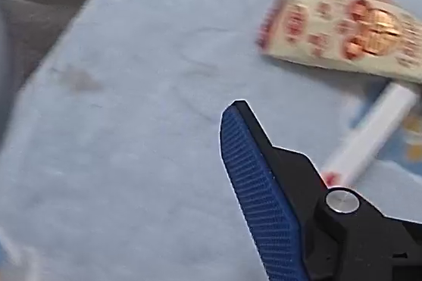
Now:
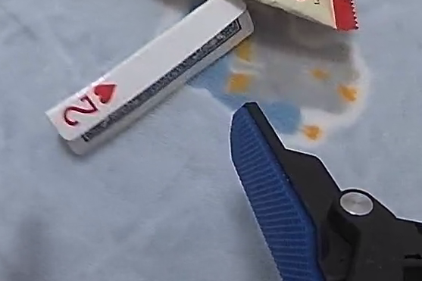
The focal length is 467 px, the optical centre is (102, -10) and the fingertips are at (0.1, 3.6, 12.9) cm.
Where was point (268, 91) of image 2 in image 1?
out of view
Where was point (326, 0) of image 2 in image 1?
out of view
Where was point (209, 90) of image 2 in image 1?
[395, 161]
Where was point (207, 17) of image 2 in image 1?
[392, 103]
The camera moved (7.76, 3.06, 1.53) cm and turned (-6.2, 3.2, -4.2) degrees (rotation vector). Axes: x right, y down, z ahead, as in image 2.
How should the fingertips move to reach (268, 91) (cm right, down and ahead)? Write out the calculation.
In image 1: out of view, so can't triangulate
Estimated depth ≈ 16.4 cm
Right of the camera ≈ 6.2 cm
Down from the camera ≈ 3.8 cm
Offset = (right, down, depth) − fingertips = (6.2, 3.8, 16.4) − (0.1, 3.6, 12.9) = (6.1, 0.2, 3.5) cm
Between the fingers? no
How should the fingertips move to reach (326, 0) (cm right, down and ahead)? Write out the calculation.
In image 1: out of view, so can't triangulate
Estimated depth ≈ 16.5 cm
Right of the camera ≈ 8.6 cm
Down from the camera ≈ 0.4 cm
Offset = (right, down, depth) − fingertips = (8.6, 0.4, 16.5) − (0.1, 3.6, 12.9) = (8.5, -3.2, 3.6) cm
Between the fingers? no
